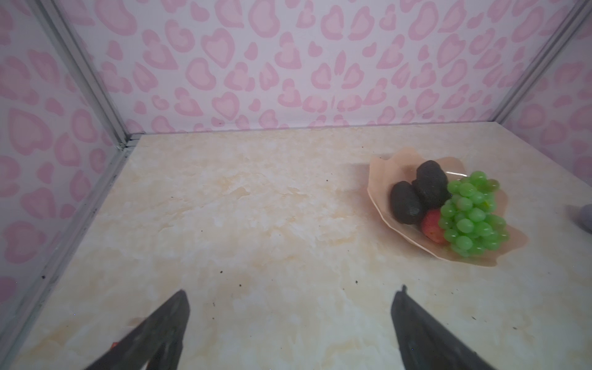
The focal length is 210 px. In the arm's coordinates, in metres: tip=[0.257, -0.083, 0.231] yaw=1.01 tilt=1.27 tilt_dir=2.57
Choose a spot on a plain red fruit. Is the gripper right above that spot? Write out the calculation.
Plain red fruit: at (432, 226)
Where the gripper would land: below the picture
Gap right in the picture ≈ 0.252 m
Gap up in the picture ≈ 0.172 m
Picture right, in the arm's axes = (cos(yaw), sin(yaw)) = (cos(1.01), sin(1.01)) = (0.532, 0.847)
Picture up, in the arm's axes = (-sin(yaw), cos(yaw)) = (-0.847, 0.532)
Move = gap right × picture right + gap up × picture up = 0.252 × (0.532, 0.847) + 0.172 × (-0.847, 0.532) = (-0.012, 0.305) m
New position = tip + move = (0.257, -0.083) + (-0.012, 0.305) = (0.245, 0.222) m
Length of the move = √((-0.012)² + 0.305²) = 0.305 m
Lined up (within 0.02 m)? 0.305 ≥ 0.02, so no
